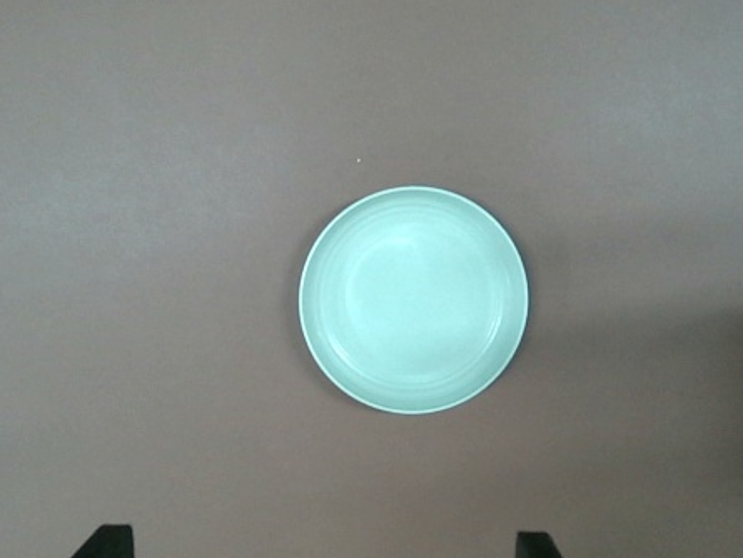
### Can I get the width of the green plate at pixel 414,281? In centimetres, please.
18.5 cm

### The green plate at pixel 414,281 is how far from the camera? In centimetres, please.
53.7 cm

